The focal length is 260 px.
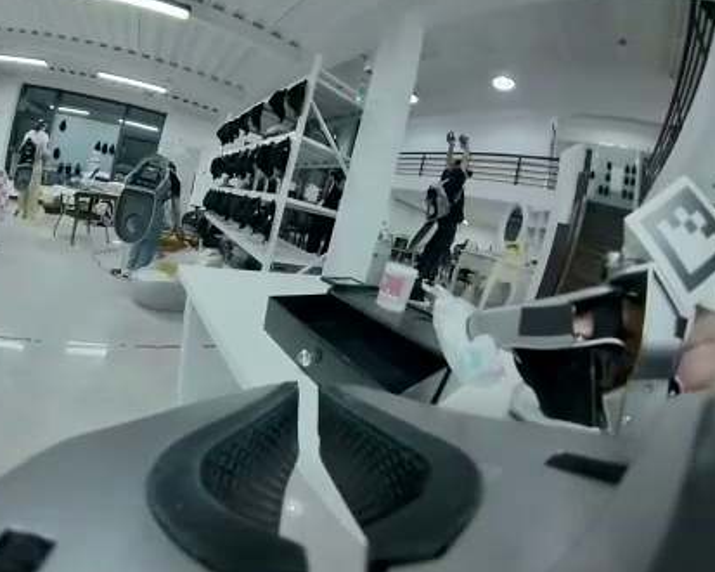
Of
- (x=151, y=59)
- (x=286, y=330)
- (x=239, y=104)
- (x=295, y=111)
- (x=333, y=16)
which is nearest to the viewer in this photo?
(x=286, y=330)

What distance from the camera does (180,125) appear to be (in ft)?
12.828

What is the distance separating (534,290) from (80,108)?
8.386 metres

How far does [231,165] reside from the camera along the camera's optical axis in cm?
216.0

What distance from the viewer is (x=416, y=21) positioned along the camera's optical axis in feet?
4.833

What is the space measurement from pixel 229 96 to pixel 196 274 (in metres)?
5.162

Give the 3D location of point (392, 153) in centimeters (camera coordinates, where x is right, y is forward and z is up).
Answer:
(27.2, 172.9, 93.2)

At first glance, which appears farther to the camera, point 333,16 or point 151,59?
point 151,59

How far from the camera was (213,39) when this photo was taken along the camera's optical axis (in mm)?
2253

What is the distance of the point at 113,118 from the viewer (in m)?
3.286

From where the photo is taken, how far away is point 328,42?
218.6 cm

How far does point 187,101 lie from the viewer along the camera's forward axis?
3.785 meters

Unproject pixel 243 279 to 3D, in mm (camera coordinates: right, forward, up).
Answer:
(-277, 596, 11)

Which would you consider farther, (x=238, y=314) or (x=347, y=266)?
(x=347, y=266)

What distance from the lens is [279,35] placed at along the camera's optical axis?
216.4 centimetres

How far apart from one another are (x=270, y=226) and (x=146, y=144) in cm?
506.4

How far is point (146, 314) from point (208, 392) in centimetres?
94.8

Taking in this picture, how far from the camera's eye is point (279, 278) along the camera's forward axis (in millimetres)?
715

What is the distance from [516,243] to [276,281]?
3.416m

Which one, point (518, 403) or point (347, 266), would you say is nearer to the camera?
point (518, 403)

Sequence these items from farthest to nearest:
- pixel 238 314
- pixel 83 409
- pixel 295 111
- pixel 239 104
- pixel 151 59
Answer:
pixel 239 104, pixel 151 59, pixel 295 111, pixel 83 409, pixel 238 314

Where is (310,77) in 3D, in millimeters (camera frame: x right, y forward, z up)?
(-257, 1372, 1364)

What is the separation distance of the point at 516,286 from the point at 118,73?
738.8cm
